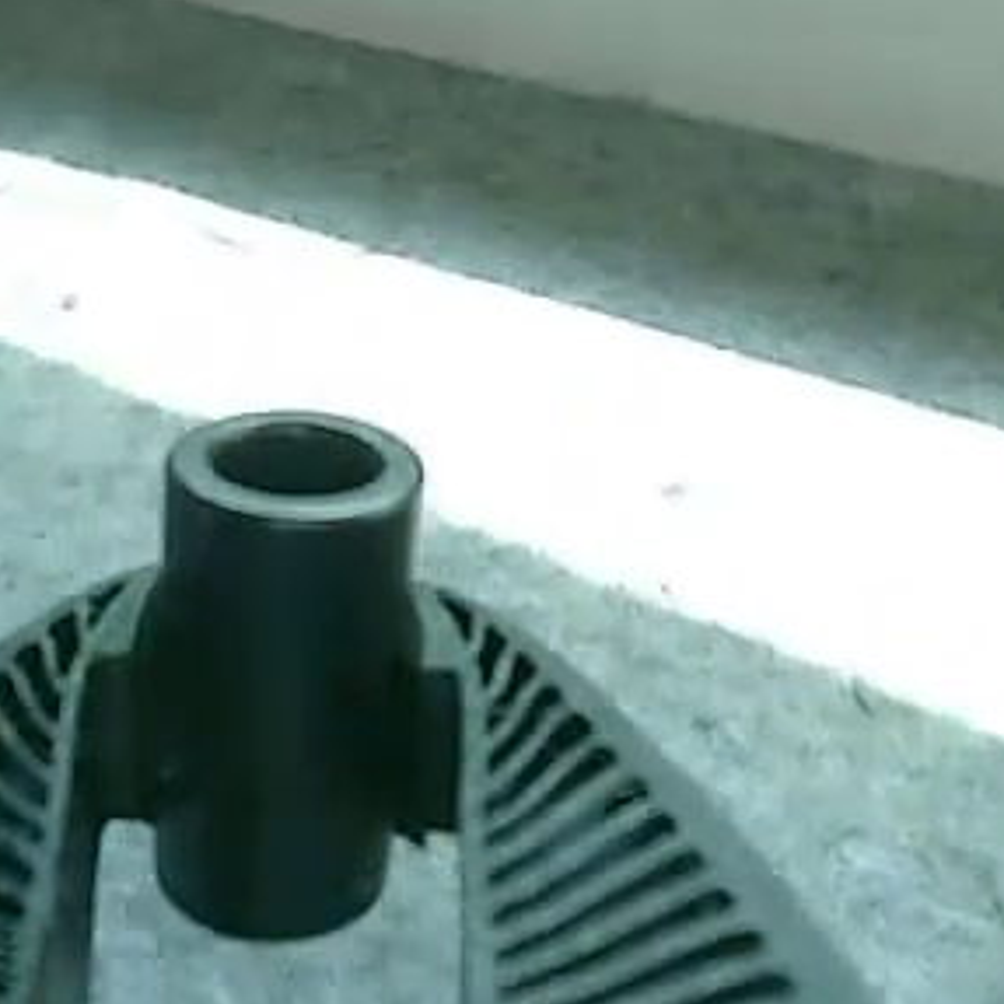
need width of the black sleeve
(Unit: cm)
Looks like 2.1 centimetres.
